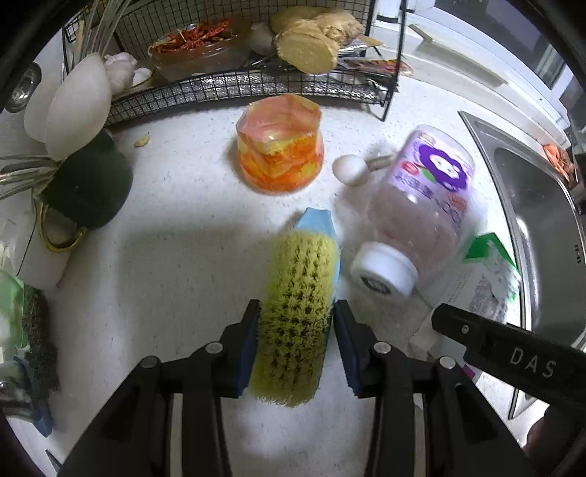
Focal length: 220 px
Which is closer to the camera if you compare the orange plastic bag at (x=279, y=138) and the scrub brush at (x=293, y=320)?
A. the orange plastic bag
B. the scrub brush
B. the scrub brush
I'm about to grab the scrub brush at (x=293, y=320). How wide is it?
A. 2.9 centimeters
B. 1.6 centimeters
A. 2.9 centimeters
